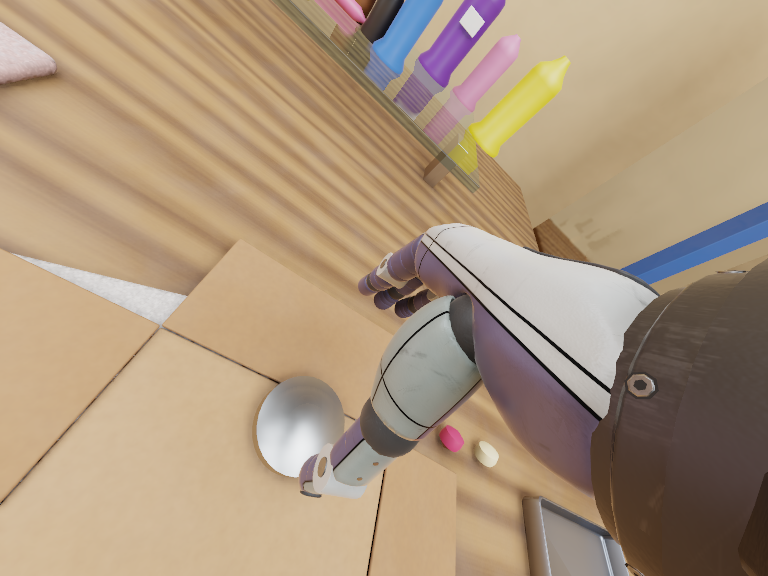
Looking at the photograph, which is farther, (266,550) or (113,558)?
(266,550)

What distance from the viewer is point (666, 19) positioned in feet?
2.954

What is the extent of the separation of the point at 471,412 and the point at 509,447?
0.075 metres

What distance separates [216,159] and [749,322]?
0.379 meters

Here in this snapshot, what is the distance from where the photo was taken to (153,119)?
0.286m

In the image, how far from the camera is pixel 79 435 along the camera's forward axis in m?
0.151

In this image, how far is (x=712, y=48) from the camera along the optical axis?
3.034 ft

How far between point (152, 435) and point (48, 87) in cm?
29.4

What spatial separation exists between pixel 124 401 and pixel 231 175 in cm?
23.5

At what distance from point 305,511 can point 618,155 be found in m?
1.554

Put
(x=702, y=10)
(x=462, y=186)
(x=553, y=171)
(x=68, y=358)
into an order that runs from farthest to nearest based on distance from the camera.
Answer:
(x=553, y=171), (x=702, y=10), (x=462, y=186), (x=68, y=358)

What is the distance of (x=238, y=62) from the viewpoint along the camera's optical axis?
41.8cm

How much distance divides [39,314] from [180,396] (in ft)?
0.278

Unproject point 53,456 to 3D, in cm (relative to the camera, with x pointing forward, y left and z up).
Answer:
(14.3, 16.1, -8.2)

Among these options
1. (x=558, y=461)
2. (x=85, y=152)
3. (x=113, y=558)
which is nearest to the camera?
(x=558, y=461)

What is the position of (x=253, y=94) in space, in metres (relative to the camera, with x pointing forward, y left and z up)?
(0.404, 0.180, 0.267)

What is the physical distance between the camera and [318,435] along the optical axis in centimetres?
20.8

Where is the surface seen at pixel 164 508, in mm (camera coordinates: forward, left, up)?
(157, 118, -118)

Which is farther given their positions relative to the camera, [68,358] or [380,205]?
[380,205]

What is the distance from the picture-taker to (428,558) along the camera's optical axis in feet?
0.779

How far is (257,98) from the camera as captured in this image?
1.328ft

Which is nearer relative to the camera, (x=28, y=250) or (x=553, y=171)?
(x=28, y=250)

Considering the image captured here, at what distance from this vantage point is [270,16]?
552mm
